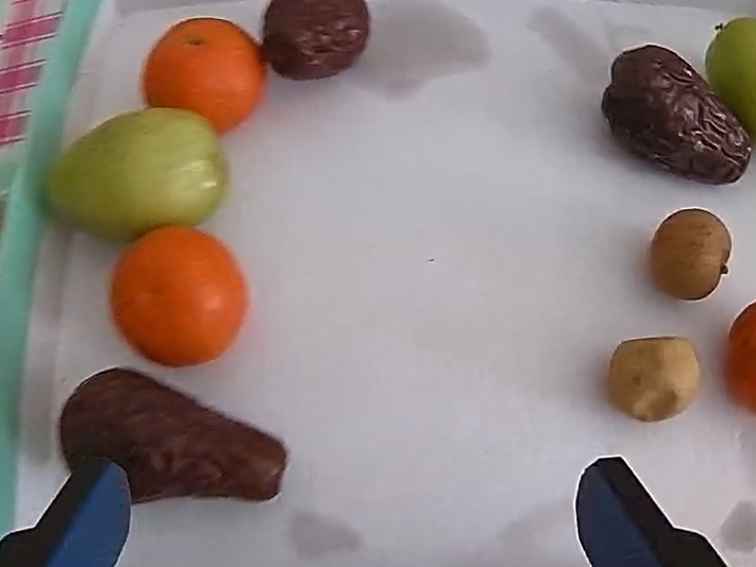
Operator: What is the depth value of the dark wrinkled fruit at (660, 109), in cm? Digits only.
Robot: 16.9
Operator: distance from camera to the orange at (177, 287), in cm? Digits only.
Robot: 14.8
Operator: Measure the width of the orange at (177, 287) from the image. I need it in cm. Digits only.
Robot: 3.4
Operator: Measure the green fruit at (755, 67) to the dark wrinkled fruit at (660, 109), straight line. I need it in cm. Digits only.
Robot: 4.6
Operator: From where this photo was taken, how far away is the green fruit at (755, 67), in cm? Digits only.
Robot: 17.2
